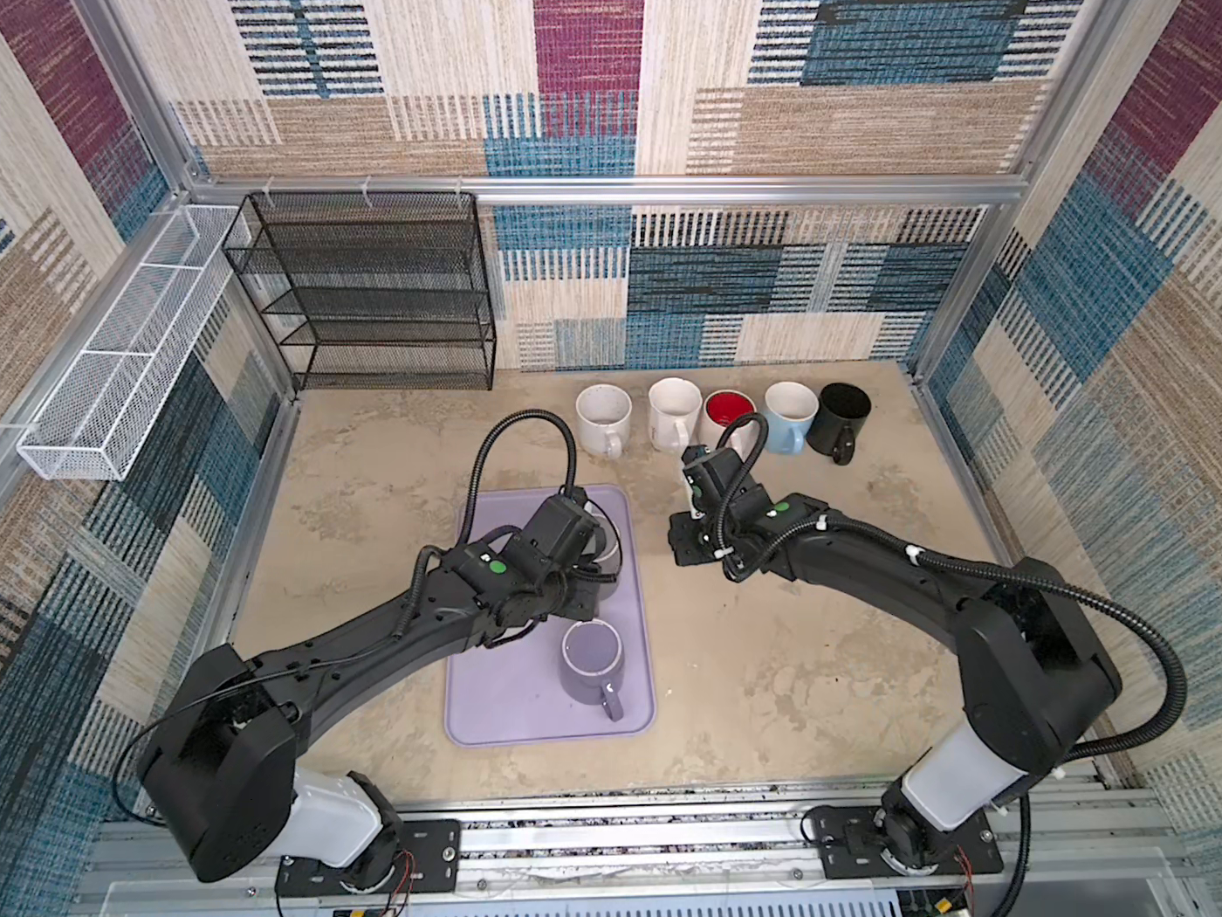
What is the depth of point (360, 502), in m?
1.072
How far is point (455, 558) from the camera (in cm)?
59.5
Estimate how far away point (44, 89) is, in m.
0.713
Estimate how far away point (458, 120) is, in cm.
90.1
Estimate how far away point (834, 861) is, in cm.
74.0
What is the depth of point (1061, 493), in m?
0.924
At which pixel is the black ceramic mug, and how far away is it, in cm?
(842, 410), 104.3 cm
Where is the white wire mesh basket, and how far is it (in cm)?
(100, 419), 72.0 cm
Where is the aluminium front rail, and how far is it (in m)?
(1118, 865), 0.746 m
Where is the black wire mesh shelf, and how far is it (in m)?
(357, 290), 1.121 m
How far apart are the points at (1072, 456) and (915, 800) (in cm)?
54.1
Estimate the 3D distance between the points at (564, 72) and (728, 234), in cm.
36.2
